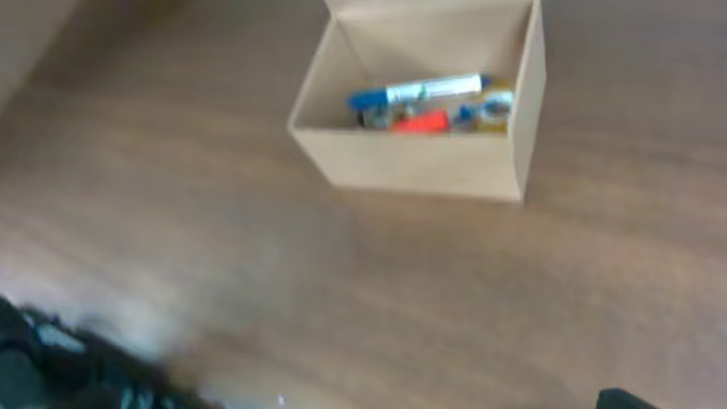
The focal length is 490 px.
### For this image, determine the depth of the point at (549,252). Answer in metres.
0.400 metres.

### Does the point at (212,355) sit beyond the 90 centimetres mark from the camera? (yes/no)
No.

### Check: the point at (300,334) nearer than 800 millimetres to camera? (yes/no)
Yes.

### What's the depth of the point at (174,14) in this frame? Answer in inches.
31.7 inches.

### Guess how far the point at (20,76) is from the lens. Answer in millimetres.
893 millimetres.

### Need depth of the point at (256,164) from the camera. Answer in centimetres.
57.3 centimetres.

